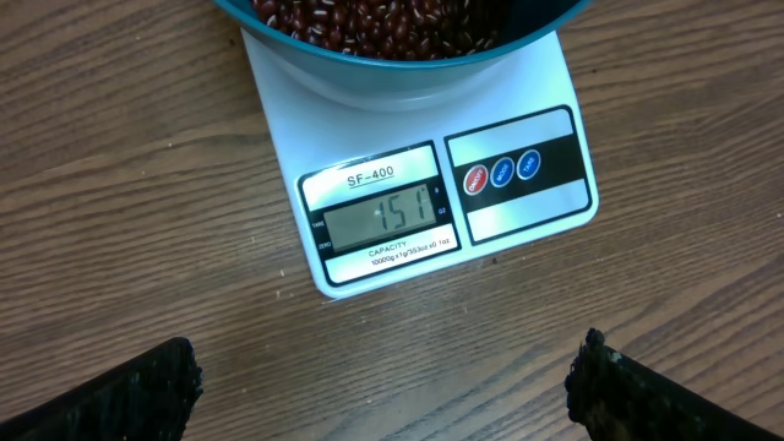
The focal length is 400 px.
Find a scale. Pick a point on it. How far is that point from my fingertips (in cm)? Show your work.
Where the fingertips would meet: pixel (389, 362), depth ≈ 9.5 cm
Scale: pixel (284, 110), depth ≈ 18.9 cm
Forward = object depth − fingertip depth = 18.9 − 9.5 = 9.4 cm
Right of the fingertips ≈ -5.1 cm
Down from the fingertips ≈ -8.6 cm
Total distance = √(forward² + right² + down²) = √(9.4² + (-5.1)² + (-8.6)²) = 13.7 cm
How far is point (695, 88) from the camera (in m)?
0.232
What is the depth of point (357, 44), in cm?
15.9
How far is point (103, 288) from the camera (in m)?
0.198
